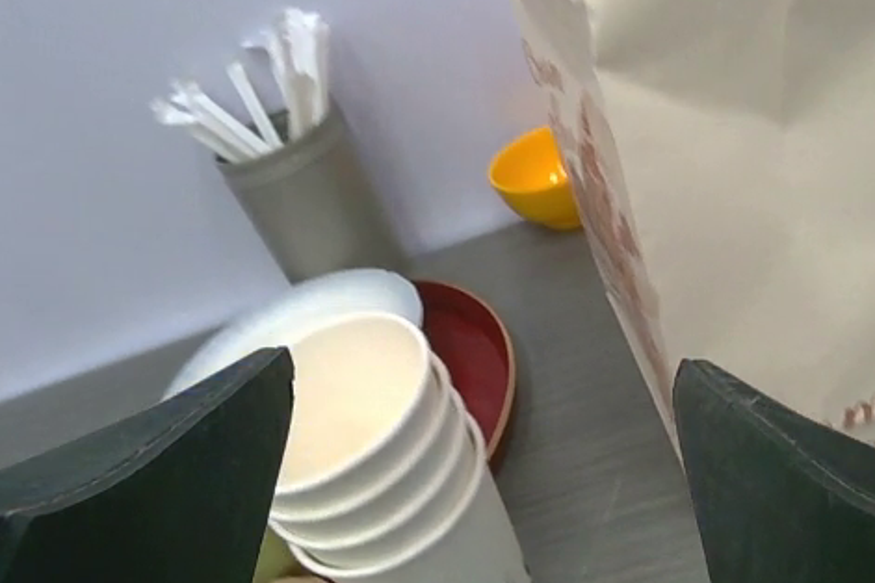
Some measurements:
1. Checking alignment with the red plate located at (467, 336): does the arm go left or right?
left
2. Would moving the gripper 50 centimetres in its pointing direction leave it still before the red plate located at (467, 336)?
no
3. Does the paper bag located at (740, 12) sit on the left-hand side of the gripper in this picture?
no
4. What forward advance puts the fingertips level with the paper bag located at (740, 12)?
0.114 metres
